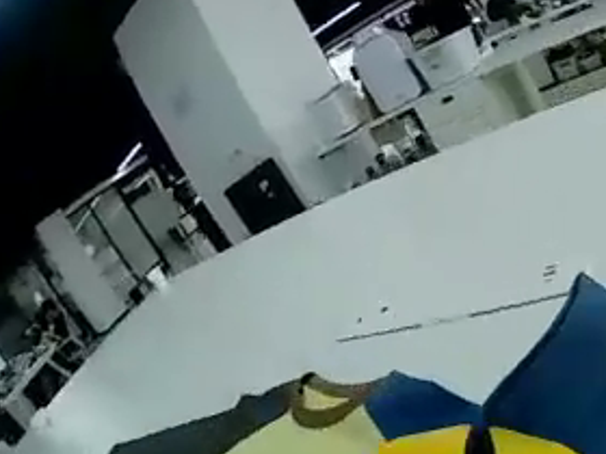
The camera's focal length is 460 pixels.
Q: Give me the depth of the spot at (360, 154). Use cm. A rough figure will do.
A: Approximately 305 centimeters.
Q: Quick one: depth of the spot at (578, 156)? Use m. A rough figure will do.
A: Approximately 0.51 meters.
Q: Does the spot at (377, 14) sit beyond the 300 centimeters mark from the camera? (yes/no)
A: yes
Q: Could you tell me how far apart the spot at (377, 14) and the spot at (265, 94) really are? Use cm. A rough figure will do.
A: Just about 339 centimeters.
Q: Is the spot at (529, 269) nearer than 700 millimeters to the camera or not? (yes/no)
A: yes
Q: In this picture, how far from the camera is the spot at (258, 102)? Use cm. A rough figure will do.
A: Close to 280 centimeters.
